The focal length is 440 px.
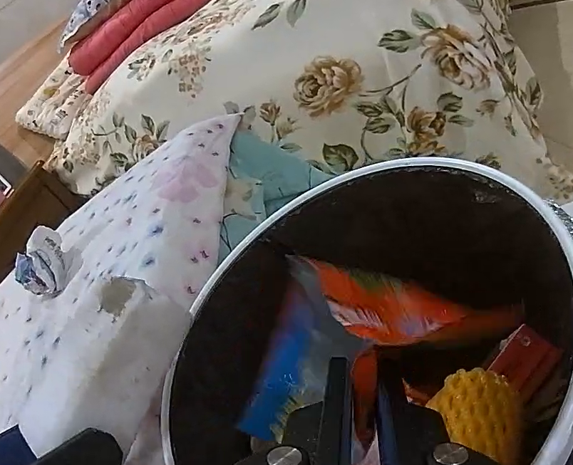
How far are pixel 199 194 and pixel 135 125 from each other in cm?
94.3

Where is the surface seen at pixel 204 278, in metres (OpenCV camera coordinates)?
(-0.054, 0.029, 0.280)

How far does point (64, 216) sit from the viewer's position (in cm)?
144.4

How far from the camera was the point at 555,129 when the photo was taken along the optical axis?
0.783m

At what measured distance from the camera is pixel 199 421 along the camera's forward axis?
205 millimetres

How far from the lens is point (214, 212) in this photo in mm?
331

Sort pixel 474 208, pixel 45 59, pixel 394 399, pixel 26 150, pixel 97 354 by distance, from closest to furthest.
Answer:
1. pixel 394 399
2. pixel 97 354
3. pixel 474 208
4. pixel 26 150
5. pixel 45 59

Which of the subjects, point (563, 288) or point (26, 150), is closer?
point (563, 288)

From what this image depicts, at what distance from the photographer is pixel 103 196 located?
0.444m

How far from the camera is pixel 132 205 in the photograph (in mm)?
341

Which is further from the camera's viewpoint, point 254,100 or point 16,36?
point 16,36

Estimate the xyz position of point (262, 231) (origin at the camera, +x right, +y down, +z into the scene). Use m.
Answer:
(-0.014, 0.000, 0.251)

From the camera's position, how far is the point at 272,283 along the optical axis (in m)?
0.257

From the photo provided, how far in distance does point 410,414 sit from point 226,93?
3.072ft

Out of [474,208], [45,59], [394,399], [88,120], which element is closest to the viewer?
[394,399]

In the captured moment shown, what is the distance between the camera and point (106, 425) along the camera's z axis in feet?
0.428

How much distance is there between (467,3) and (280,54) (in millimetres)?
372

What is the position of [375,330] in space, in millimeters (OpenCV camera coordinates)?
(27, 30, 128)

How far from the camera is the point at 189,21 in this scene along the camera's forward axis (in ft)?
3.703

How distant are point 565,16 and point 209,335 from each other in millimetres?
1446

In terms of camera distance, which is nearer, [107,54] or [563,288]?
[563,288]

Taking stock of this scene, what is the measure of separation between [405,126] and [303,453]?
767mm

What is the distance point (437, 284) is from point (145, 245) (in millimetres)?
190
